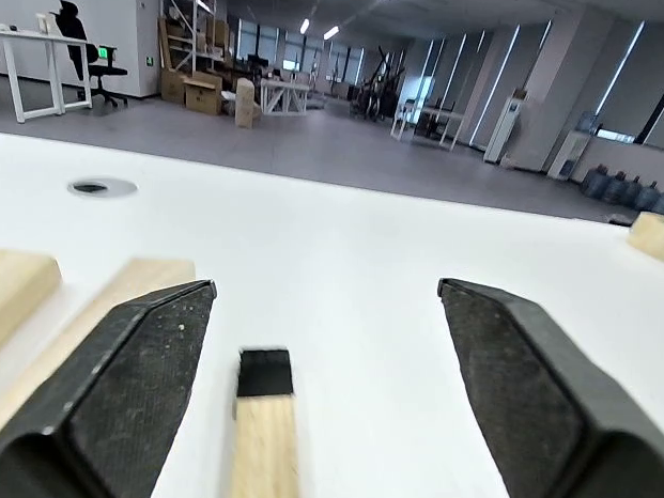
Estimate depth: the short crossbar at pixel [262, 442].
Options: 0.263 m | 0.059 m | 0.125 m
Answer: 0.125 m
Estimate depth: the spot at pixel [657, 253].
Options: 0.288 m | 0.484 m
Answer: 0.484 m
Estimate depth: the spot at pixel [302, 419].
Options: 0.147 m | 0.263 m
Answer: 0.147 m
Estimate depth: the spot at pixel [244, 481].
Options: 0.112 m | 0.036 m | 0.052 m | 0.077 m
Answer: 0.112 m
